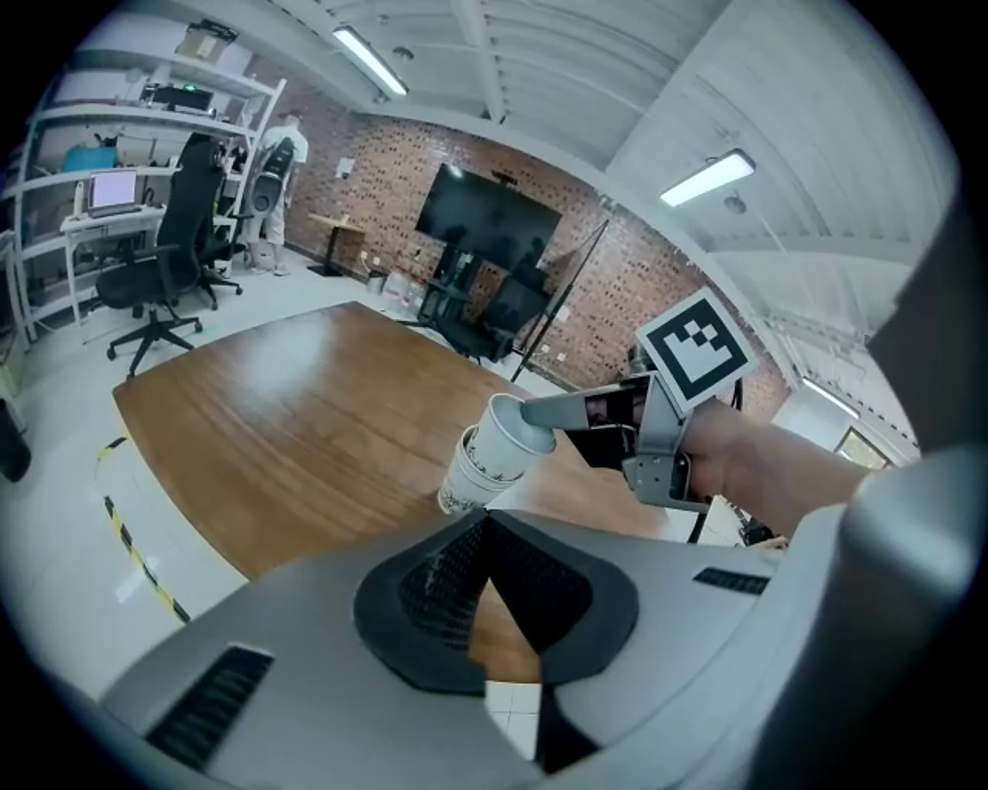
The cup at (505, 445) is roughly 5.6cm across.
